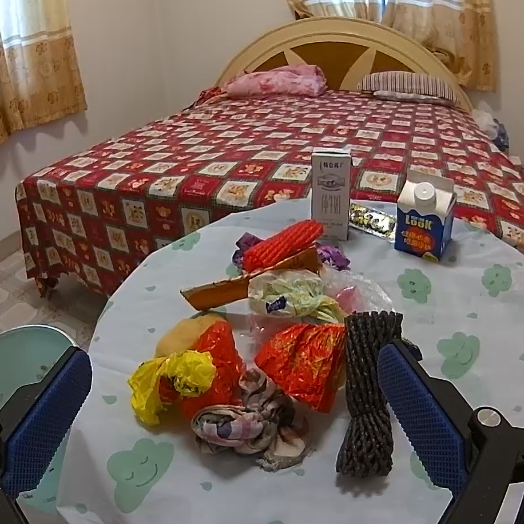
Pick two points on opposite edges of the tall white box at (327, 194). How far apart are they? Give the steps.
Actual size ≈ 5.5 cm
Edges: (310, 194), (349, 195)
Size in the image = √((349 - 310)² + (195 - 194)²) = 39 px
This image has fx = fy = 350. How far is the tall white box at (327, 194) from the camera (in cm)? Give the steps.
Distance = focal length × actual size / size in the image = 350 × 5.5 / 39 = 49.4 cm
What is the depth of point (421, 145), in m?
0.929
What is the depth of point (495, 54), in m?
1.601
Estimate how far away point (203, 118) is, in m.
1.673
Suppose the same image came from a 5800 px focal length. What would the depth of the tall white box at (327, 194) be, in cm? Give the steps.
Distance = focal length × actual size / size in the image = 5800 × 5.5 / 39 = 817.9 cm
